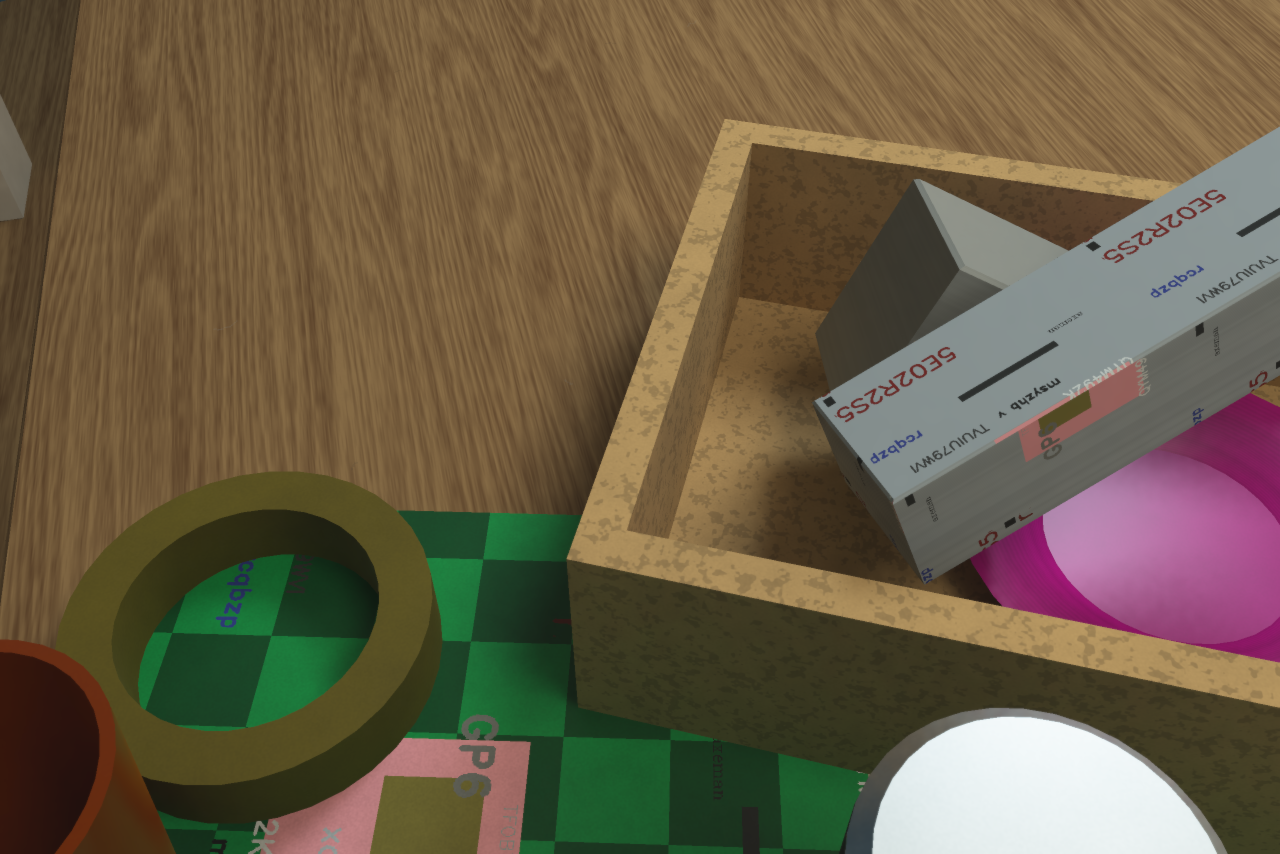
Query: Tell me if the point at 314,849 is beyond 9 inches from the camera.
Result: yes
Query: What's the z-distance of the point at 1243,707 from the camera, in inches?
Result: 10.6 inches
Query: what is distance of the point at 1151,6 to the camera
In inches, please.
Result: 24.9 inches
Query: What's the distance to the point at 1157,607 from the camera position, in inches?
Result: 14.3 inches
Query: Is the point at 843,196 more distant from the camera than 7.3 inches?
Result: yes
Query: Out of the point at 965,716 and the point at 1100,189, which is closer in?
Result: the point at 965,716
